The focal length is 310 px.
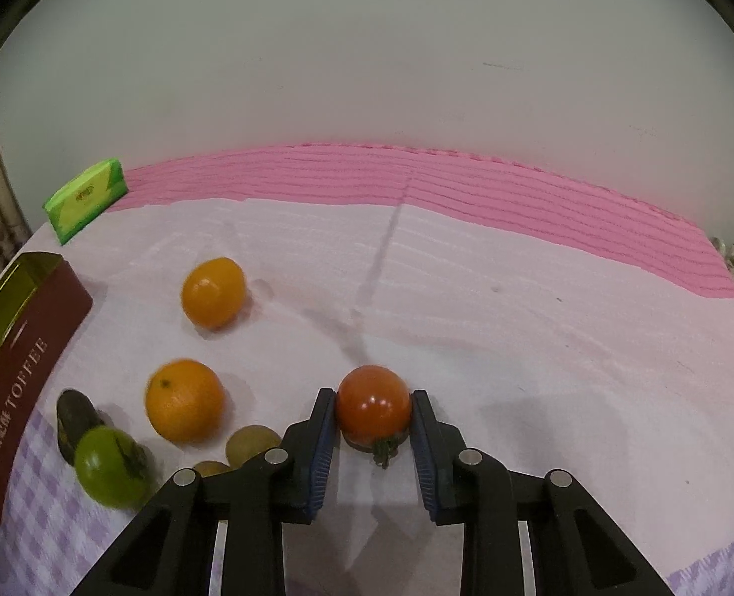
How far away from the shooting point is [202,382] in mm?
110

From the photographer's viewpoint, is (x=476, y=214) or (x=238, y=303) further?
(x=476, y=214)

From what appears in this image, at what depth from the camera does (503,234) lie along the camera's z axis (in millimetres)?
217

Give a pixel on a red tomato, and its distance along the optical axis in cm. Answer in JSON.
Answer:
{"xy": [372, 405], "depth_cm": 10.1}

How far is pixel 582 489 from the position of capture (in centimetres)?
5.4

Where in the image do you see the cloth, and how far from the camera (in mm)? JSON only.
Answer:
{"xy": [469, 191], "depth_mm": 262}

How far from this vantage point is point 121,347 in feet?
0.489

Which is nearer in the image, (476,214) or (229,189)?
(476,214)

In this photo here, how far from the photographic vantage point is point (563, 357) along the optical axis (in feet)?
0.456

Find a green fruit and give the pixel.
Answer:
[110,468]

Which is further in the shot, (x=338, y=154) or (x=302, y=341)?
(x=338, y=154)

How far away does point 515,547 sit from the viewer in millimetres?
42

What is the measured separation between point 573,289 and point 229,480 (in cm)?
21.7

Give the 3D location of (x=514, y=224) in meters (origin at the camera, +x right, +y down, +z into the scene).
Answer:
(0.121, -0.062, 0.228)

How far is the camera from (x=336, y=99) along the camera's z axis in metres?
0.315

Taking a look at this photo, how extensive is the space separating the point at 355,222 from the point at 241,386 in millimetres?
143

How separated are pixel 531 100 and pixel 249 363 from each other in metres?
0.374

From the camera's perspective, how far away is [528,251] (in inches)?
7.97

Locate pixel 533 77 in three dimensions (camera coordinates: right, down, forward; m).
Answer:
(0.182, -0.250, 0.239)

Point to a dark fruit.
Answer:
(73, 418)

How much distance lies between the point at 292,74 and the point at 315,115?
65 mm
